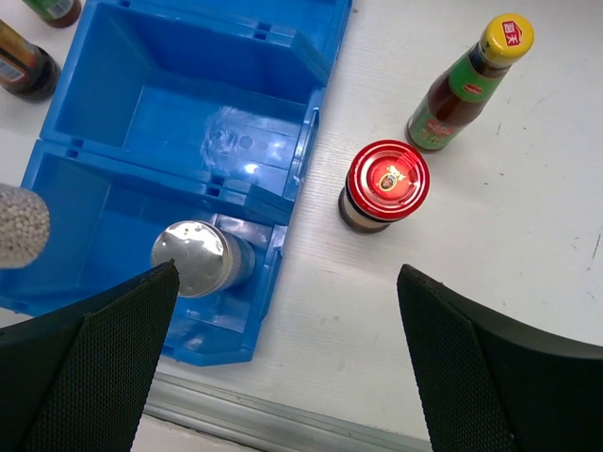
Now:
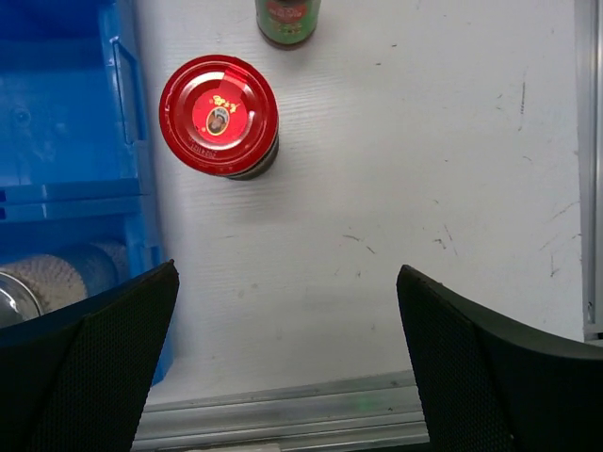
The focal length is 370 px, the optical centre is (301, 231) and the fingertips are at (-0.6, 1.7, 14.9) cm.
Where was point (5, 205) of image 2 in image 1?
[220, 188]
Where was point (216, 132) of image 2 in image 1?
[384, 188]
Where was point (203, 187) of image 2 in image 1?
[324, 228]
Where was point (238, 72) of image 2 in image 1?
[412, 157]
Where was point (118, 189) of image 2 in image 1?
[282, 205]
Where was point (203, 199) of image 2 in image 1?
[321, 236]
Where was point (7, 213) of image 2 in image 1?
[219, 193]
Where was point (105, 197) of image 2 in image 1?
[274, 206]
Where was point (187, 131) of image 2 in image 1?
[366, 181]
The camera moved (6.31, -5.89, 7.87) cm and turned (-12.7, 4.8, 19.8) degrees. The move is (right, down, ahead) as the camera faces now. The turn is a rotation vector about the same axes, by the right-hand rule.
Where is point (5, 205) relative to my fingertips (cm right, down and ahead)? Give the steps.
Same point in image 1: (220, 188)
Lens distortion: small
Corrected for the turn = (220, 188) rotated by (12.7, -4.8, -19.8) degrees = (158, 139)
Shift in x = 158 − 5 = 153 px
Pixels from centre = 158 − 301 = -143 px
Depth = (focal length × move right − pixels from centre × move ahead) / shift = (370 × 6.31 − (-143) × 7.87) / 153 = (2334.7 − (-1125.41)) / 153 = 3460.11 / 153 = 22.6 cm
Right of the camera ≈ -18.4 cm
Down from the camera ≈ -1.6 cm
From the fingertips = (right, down, depth) − fingertips = (-18.4, -1.6, 22.6) − (-0.6, 1.7, 14.9) = (-17.8, -3.3, 7.7) cm
Would closing now pinch that exact spot? no
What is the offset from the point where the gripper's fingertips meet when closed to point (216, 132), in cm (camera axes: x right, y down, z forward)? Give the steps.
Same point in image 1: (384, 188)
Lens distortion: small
Corrected for the turn = (384, 188) rotated by (12.7, -4.8, -19.8) degrees = (322, 82)
Shift in x = 322 − 216 = 106 px
Pixels from centre = 322 − 301 = 21 px
Depth = (focal length × move right − pixels from centre × move ahead) / shift = (370 × 6.31 − 21 × 7.87) / 106 = (2334.7 − 165.27) / 106 = 2169.43 / 106 = 20.5 cm
Right of the camera = (x − centre x) × depth / focal length = (216 − 301) × 20.5 / 370 = -4.7 cm
Down from the camera = (y − centre y) × depth / focal length = (132 − 231) × 20.5 / 370 = -5.5 cm
From the fingertips = (right, down, depth) − fingertips = (-4.7, -5.5, 20.5) − (-0.6, 1.7, 14.9) = (-4.1, -7.2, 5.6) cm
Would closing now pinch that exact spot? no
